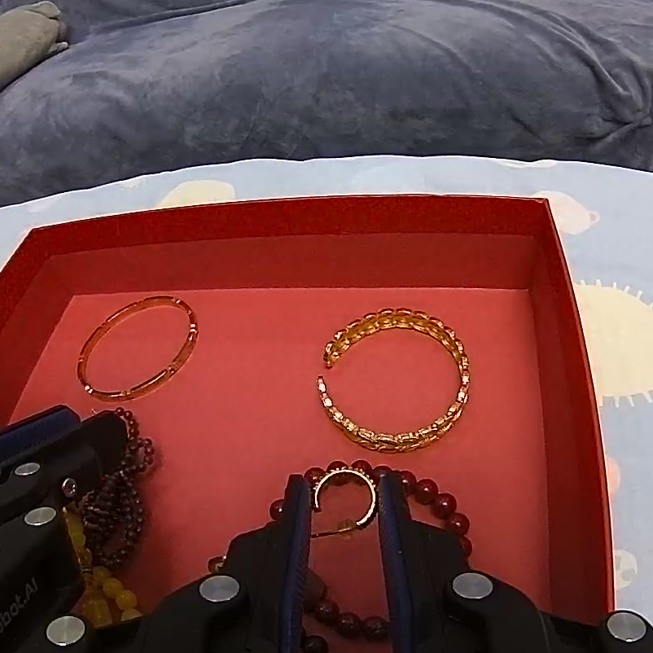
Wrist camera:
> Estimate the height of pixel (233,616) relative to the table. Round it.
3 inches
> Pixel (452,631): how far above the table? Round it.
3 inches
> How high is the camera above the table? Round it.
6 inches
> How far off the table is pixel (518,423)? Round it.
0 inches
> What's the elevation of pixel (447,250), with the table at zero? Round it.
1 inch
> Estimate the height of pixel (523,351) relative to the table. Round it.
0 inches
